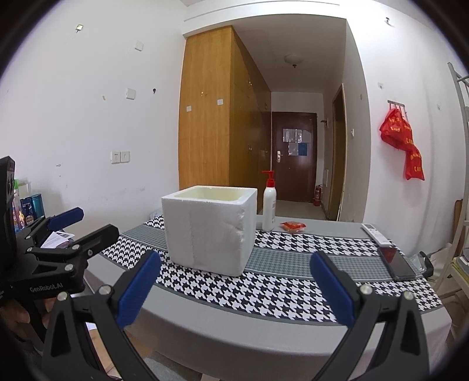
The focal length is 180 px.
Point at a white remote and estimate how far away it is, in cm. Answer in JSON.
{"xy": [375, 233], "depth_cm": 47.3}
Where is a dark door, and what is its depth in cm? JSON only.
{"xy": [295, 152], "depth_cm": 374.8}
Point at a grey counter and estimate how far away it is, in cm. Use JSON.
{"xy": [263, 328], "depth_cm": 22.0}
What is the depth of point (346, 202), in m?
1.792
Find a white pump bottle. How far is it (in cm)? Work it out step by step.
Position in the image: (269, 207)
Endpoints: (268, 231), (270, 170)
Size in pixels = √((270 − 268)² + (231 − 170)²) = 61 px
Real size ≈ 20.1 cm
Depth = focal length × real size / size in pixels = 180 × 20.1 / 61 = 59.3 cm
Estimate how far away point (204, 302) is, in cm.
27.6
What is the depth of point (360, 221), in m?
1.303
